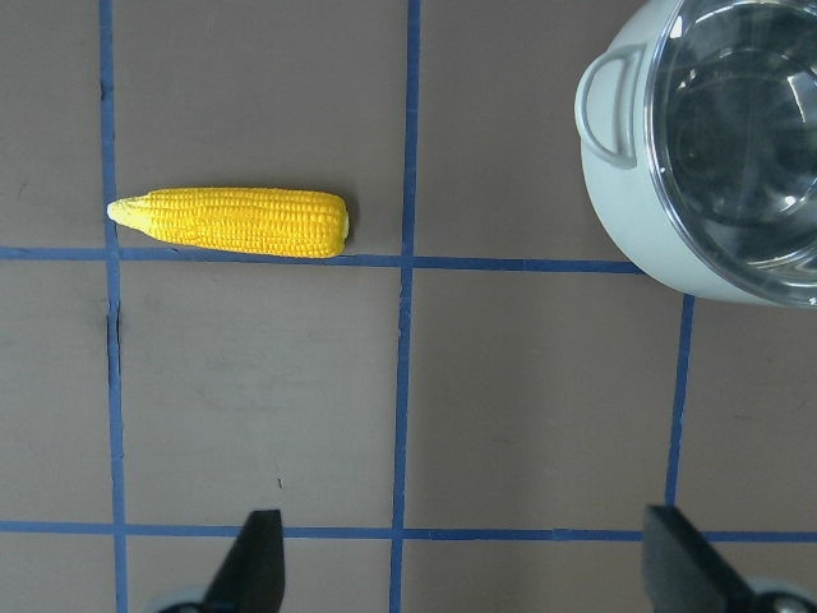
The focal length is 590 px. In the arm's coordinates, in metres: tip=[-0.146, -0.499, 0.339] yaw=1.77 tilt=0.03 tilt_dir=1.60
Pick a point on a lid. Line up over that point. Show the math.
Lid: pixel (733, 79)
Going straight down, the gripper lands at: (416, 332)
Offset right in the picture: about 0.238 m
Offset up in the picture: about 0.195 m
Picture right, in the arm's axes = (cos(yaw), sin(yaw)) = (cos(1.77), sin(1.77)) = (-0.198, 0.980)
Picture up, in the arm's axes = (-sin(yaw), cos(yaw)) = (-0.980, -0.198)
Move = offset right * picture right + offset up * picture up = 0.238 * (-0.198, 0.980) + 0.195 * (-0.980, -0.198) = (-0.238, 0.195) m
Goal = tip + move = (-0.146, -0.499) + (-0.238, 0.195) = (-0.384, -0.304) m
Distance to move = sqrt((-0.238)^2 + 0.195^2) = 0.308 m
Lined up to begin with (within 0.02 m)? 0.308 >= 0.02, so no
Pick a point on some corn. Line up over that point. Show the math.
Corn: pixel (248, 220)
Going straight down, the gripper lands at: (416, 332)
Offset right in the picture: about -0.125 m
Offset up in the picture: about 0.093 m
Picture right, in the arm's axes = (cos(yaw), sin(yaw)) = (cos(1.77), sin(1.77)) = (-0.198, 0.980)
Picture up, in the arm's axes = (-sin(yaw), cos(yaw)) = (-0.980, -0.198)
Move = offset right * picture right + offset up * picture up = -0.125 * (-0.198, 0.980) + 0.093 * (-0.980, -0.198) = (-0.066, -0.141) m
Goal = tip + move = (-0.146, -0.499) + (-0.066, -0.141) = (-0.212, -0.640) m
Distance to move = sqrt((-0.066)^2 + (-0.141)^2) = 0.156 m
Lined up to begin with (within 0.02 m)? 0.156 >= 0.02, so no
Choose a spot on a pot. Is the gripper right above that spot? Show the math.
Pot: pixel (696, 107)
Going straight down, the gripper lands at: (416, 332)
Offset right in the picture: about 0.211 m
Offset up in the picture: about 0.174 m
Picture right, in the arm's axes = (cos(yaw), sin(yaw)) = (cos(1.77), sin(1.77)) = (-0.198, 0.980)
Picture up, in the arm's axes = (-sin(yaw), cos(yaw)) = (-0.980, -0.198)
Move = offset right * picture right + offset up * picture up = 0.211 * (-0.198, 0.980) + 0.174 * (-0.980, -0.198) = (-0.212, 0.172) m
Goal = tip + move = (-0.146, -0.499) + (-0.212, 0.172) = (-0.358, -0.327) m
Distance to move = sqrt((-0.212)^2 + 0.172^2) = 0.273 m
Lined up (within 0.02 m)? 0.273 >= 0.02, so no
